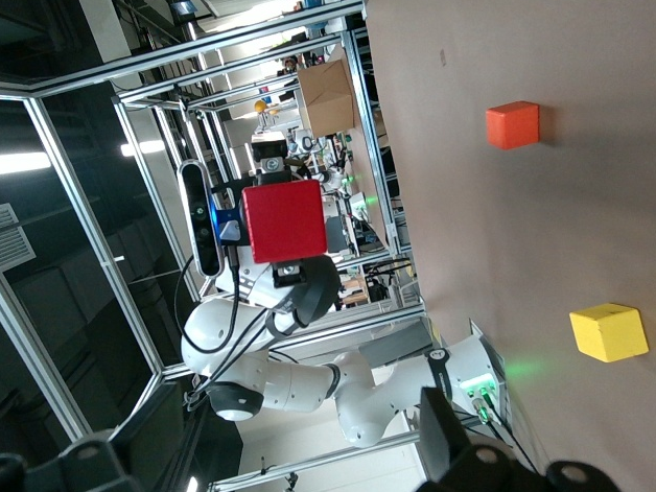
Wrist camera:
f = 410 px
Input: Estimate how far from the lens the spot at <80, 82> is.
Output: The depth is 1417 mm.
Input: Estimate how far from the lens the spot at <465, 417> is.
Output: The depth is 1094 mm.
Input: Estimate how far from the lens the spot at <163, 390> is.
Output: The depth is 142 mm.
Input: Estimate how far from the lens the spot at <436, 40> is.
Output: The depth is 797 mm.
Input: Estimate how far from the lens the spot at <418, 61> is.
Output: The depth is 940 mm.
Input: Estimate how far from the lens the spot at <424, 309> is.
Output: The depth is 1678 mm.
